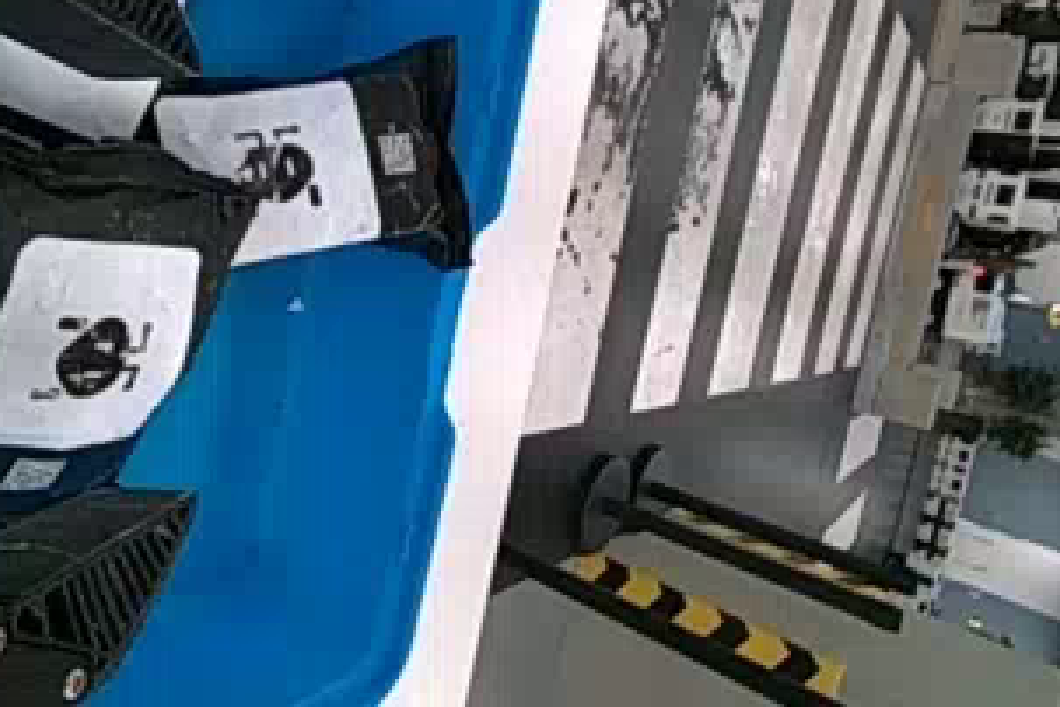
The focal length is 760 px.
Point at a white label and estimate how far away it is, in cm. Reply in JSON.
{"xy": [285, 134], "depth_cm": 24.5}
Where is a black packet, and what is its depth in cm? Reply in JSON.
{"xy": [64, 267], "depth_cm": 17.9}
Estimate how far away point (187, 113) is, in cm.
22.6
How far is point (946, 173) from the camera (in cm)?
631.9
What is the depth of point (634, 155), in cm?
218.0
